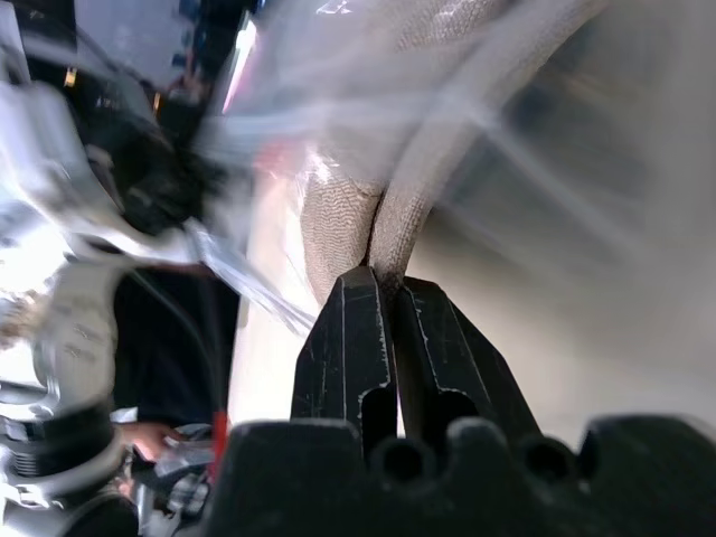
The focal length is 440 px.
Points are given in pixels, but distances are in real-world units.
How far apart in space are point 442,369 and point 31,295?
0.228 metres

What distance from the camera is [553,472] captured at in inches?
2.36

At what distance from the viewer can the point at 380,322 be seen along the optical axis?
7.2 centimetres

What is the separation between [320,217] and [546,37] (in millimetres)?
64

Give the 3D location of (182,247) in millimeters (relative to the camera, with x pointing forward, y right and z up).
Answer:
(223, -86, 11)

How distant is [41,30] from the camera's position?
18.1cm

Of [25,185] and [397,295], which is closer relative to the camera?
[397,295]

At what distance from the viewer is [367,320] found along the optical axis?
0.072m

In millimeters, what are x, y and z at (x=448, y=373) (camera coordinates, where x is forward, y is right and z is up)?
(65, 14, -15)

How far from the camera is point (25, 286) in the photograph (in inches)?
8.34

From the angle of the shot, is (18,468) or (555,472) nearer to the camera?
(555,472)

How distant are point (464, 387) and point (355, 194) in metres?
0.053

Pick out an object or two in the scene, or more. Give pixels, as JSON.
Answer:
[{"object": "film", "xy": [525, 133]}]

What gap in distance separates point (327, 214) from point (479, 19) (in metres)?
0.054

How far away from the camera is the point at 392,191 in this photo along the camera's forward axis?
0.092 meters

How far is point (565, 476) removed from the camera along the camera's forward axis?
5.8cm

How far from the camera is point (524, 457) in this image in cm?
5.9

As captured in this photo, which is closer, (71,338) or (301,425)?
(301,425)
